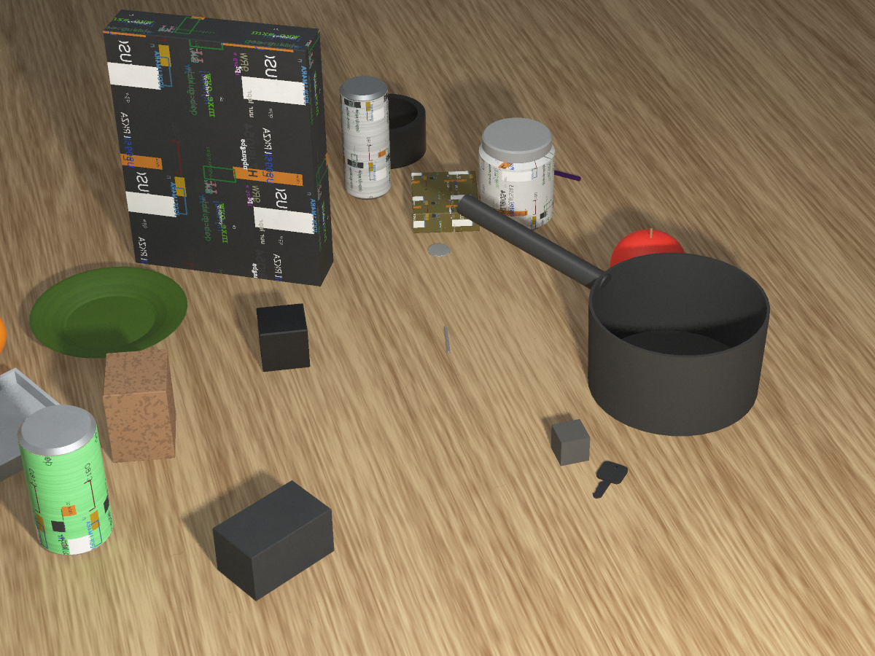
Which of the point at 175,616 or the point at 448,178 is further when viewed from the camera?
the point at 448,178

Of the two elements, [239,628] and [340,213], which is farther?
[340,213]

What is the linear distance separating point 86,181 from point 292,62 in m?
0.434

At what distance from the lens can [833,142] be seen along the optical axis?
2.068 m

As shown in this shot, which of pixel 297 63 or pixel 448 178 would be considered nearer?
pixel 297 63

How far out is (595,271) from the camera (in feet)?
5.550

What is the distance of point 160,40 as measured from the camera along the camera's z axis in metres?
1.712

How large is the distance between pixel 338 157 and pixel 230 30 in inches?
14.38

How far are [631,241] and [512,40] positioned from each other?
59.6cm

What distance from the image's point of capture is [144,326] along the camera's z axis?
1.785 m

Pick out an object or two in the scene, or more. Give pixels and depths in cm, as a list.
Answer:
- block (283, 337): 170.6 cm
- can (365, 137): 192.8 cm

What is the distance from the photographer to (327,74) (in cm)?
222.2

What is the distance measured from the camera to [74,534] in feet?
4.932

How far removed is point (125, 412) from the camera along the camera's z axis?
1.587m

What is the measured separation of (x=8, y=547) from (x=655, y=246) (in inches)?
27.44

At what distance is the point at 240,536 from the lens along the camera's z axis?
146.6 centimetres

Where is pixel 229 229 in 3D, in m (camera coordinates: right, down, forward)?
(-0.218, -0.103, 1.828)

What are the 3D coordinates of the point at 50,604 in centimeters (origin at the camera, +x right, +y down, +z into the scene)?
(-32.6, 23.3, 147.5)
